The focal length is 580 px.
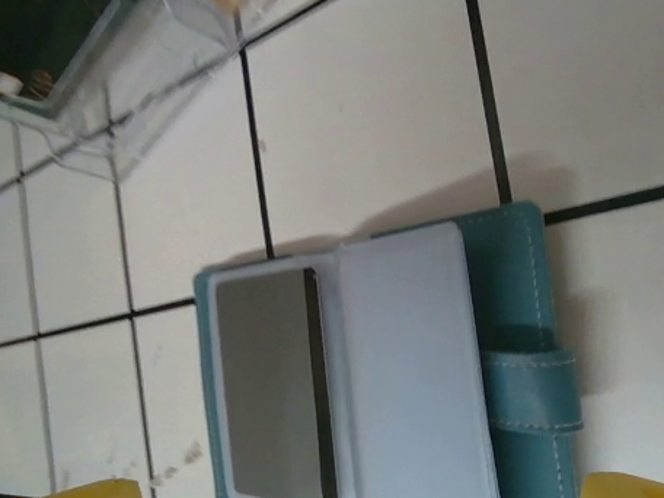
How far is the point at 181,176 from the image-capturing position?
270 millimetres

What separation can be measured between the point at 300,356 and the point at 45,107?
0.174 metres

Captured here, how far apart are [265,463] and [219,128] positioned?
0.465 feet

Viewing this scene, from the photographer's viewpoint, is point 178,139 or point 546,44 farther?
point 178,139

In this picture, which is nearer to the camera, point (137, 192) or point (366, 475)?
point (366, 475)

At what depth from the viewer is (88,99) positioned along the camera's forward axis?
0.315 metres

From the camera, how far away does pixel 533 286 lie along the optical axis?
0.156 m

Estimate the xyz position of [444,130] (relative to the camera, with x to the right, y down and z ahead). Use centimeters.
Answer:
(3.7, -3.8, 19.0)

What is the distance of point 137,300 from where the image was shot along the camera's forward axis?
289 mm

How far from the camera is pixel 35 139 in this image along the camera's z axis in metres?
0.355

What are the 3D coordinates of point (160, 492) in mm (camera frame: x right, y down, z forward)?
(-84, 119, 274)

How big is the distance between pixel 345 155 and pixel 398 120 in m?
0.024

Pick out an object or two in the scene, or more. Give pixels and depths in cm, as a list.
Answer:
- dark grey card (277, 383): 21.3 cm

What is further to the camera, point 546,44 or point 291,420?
point 291,420

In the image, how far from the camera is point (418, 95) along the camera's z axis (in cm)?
19.6

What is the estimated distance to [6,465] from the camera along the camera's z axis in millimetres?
372

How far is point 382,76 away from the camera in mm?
205

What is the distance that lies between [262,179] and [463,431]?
0.132 metres
